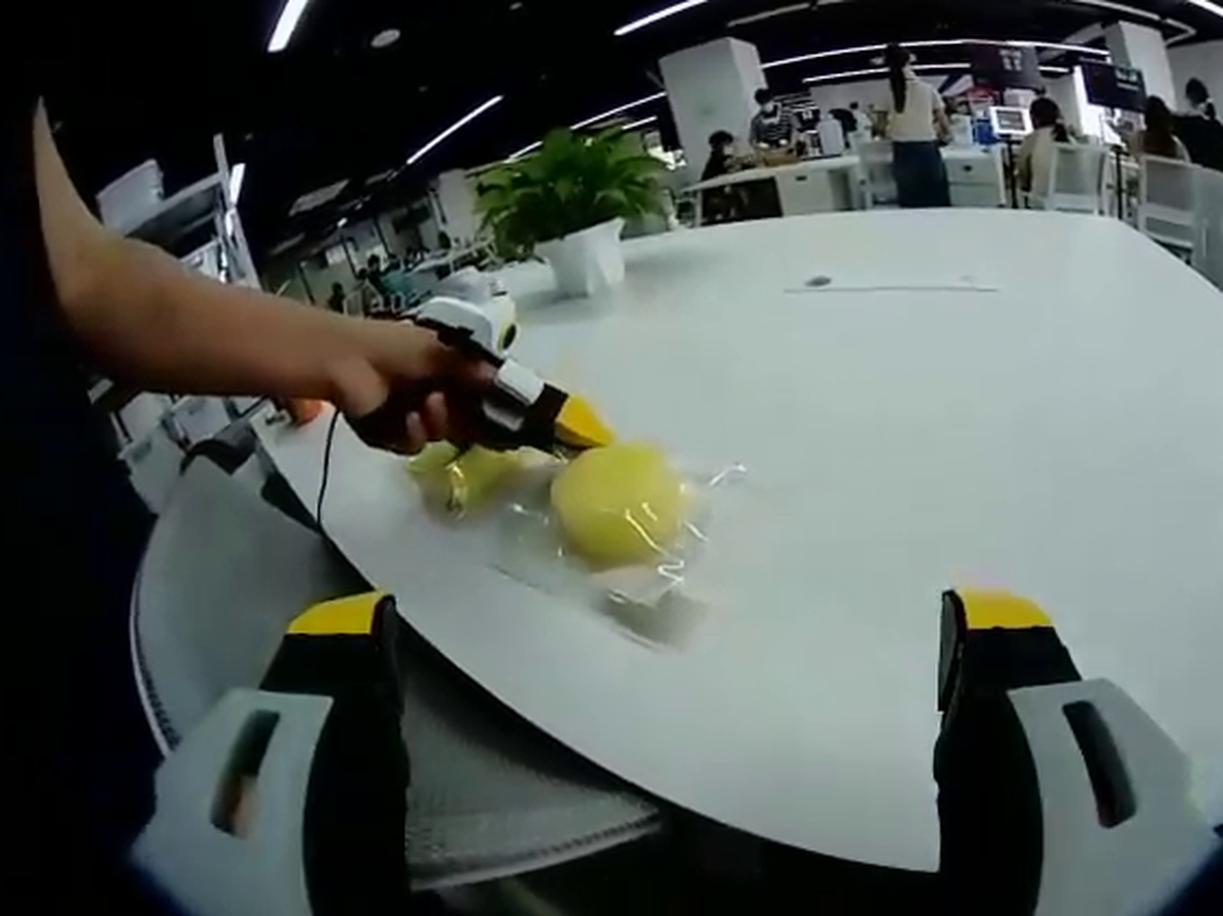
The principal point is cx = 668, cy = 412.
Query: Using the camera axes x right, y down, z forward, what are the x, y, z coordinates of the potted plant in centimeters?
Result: [-20.0, -34.7, 75.8]
